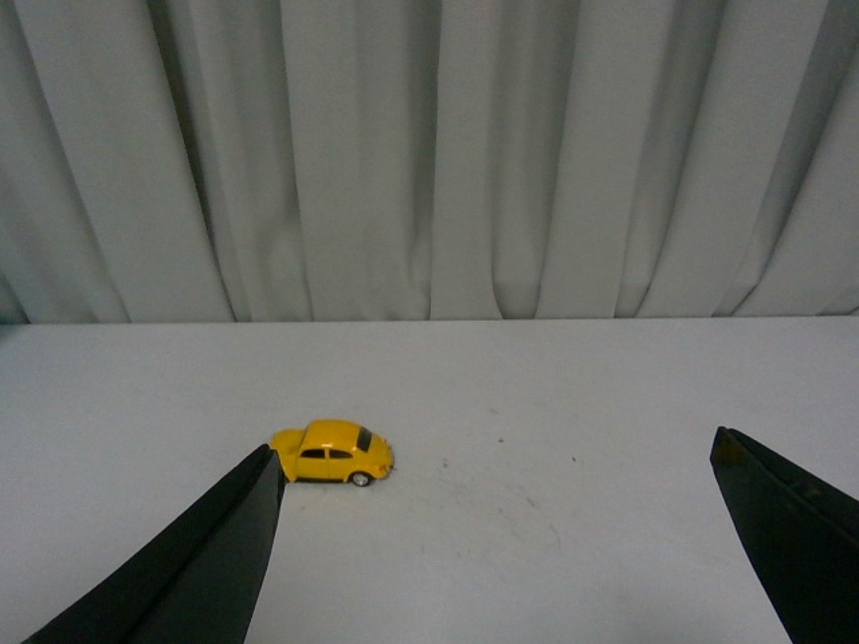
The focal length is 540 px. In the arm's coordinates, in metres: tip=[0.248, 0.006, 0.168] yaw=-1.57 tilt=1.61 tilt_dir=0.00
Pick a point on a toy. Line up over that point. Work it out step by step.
Toy: at (336, 450)
Going straight down, the gripper lands: below the picture
Gap right in the picture ~ -0.079 m
Gap up in the picture ~ 0.226 m
Picture right, in the arm's axes = (cos(yaw), sin(yaw)) = (cos(-1.57), sin(-1.57)) = (0.001, -1.000)
Picture up, in the arm's axes = (-sin(yaw), cos(yaw)) = (1.000, 0.001)
Move = gap right * picture right + gap up * picture up = -0.079 * (0.001, -1.000) + 0.226 * (1.000, 0.001) = (0.226, 0.079) m
Goal = tip + move = (0.248, 0.006) + (0.226, 0.079) = (0.474, 0.085) m
Distance to move = sqrt(0.226**2 + 0.079**2) = 0.239 m
Lined up already (within 0.02 m)? 0.239 >= 0.02, so no
